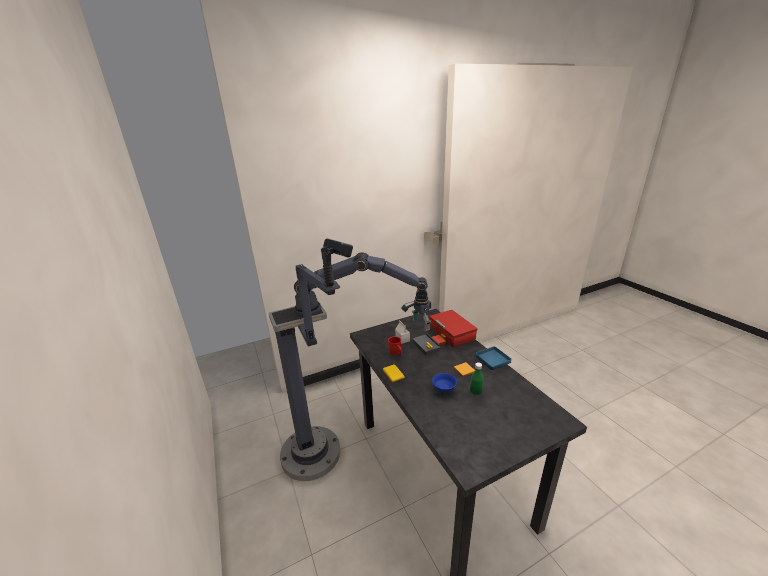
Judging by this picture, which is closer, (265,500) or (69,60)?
(69,60)

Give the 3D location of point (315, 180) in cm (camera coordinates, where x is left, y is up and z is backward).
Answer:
(42.1, 66.0, -220.8)

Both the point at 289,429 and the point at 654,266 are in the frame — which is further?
the point at 654,266

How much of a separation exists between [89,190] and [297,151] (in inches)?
46.22

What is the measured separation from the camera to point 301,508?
191.3 cm

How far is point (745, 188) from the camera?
9.764ft

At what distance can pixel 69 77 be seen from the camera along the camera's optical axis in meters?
1.19

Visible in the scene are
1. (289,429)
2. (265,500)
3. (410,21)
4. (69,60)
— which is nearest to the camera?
(69,60)

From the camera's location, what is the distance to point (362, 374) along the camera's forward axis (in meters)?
2.18

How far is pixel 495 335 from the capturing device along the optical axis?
10.795 ft

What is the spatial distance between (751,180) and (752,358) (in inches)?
56.84

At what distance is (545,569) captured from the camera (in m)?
1.62

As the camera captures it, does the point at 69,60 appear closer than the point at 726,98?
Yes

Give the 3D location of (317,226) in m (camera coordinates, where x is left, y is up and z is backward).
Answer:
(0.430, 0.398, -2.327)

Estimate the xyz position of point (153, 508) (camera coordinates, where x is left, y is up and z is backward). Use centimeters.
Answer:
(64.3, -61.5, -100.2)

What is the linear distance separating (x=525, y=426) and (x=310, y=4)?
2.27 m

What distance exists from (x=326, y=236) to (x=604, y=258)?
3.12 metres

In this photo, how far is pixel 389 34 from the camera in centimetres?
207.1

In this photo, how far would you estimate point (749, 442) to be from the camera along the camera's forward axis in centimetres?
218.4

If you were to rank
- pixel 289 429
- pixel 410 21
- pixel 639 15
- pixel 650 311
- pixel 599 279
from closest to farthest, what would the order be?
pixel 410 21 < pixel 289 429 < pixel 639 15 < pixel 650 311 < pixel 599 279

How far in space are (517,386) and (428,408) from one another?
0.44 metres

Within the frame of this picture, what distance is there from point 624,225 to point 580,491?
2.94 metres

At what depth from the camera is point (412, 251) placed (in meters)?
2.73
